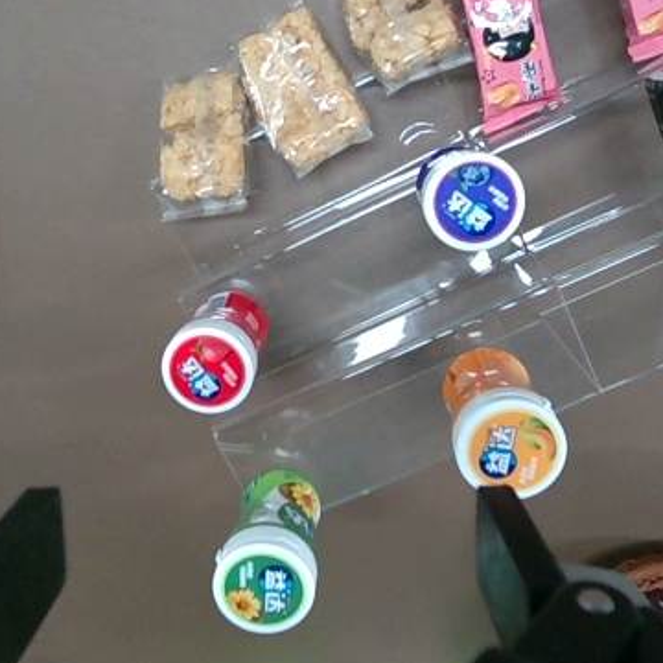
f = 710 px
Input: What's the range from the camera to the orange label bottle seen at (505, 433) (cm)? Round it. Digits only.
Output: 35
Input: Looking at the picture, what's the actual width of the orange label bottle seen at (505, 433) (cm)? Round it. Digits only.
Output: 5
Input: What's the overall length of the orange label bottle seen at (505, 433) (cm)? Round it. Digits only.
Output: 9
